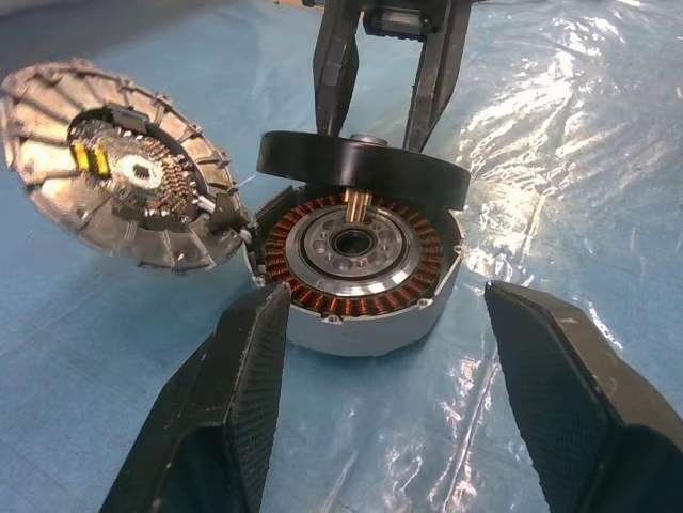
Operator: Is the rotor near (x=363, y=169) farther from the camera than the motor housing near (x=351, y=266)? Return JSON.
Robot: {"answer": false}
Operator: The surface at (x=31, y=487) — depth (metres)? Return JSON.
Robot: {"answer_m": 0.141}
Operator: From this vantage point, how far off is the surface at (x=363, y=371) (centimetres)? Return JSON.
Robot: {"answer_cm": 16.9}
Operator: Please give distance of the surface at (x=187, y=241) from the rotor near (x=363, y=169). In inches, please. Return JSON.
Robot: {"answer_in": 2.7}
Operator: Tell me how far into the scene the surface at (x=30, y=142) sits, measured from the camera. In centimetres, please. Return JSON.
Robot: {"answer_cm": 12.7}
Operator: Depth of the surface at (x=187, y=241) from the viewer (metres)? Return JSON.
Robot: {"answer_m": 0.153}
